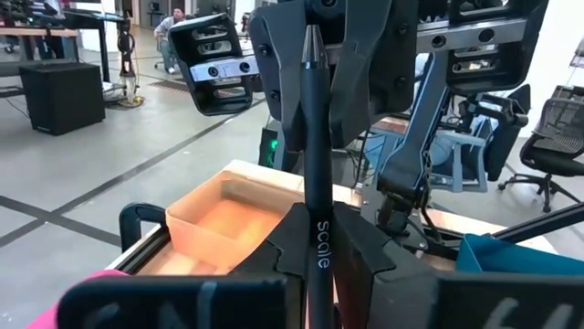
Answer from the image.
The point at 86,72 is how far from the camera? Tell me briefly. The range from the camera to the point at 86,72 is 294 cm.
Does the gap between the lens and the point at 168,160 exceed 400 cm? no
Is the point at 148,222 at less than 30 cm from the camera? no
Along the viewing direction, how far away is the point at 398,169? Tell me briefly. Along the camera's viewing axis, the point at 398,169 is 54 cm out.
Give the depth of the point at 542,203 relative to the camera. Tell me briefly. From the lens, the point at 542,203 is about 272 cm away.
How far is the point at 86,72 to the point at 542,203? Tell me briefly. The distance separating the point at 86,72 and the point at 542,203 is roughly 459 cm.
